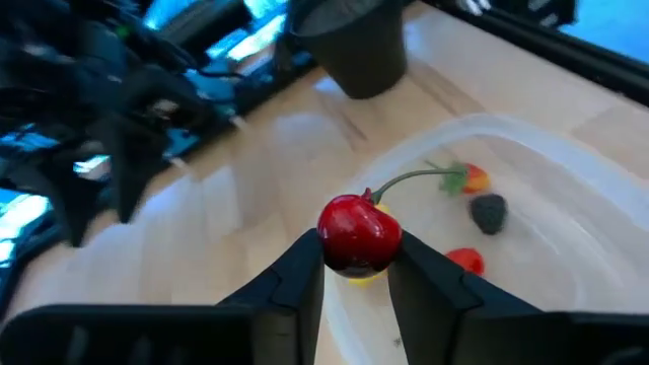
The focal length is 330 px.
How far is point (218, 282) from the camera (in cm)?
31.8
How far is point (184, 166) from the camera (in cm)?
47.6
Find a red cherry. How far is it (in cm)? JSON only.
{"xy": [359, 233], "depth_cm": 8.9}
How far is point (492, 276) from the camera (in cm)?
21.2
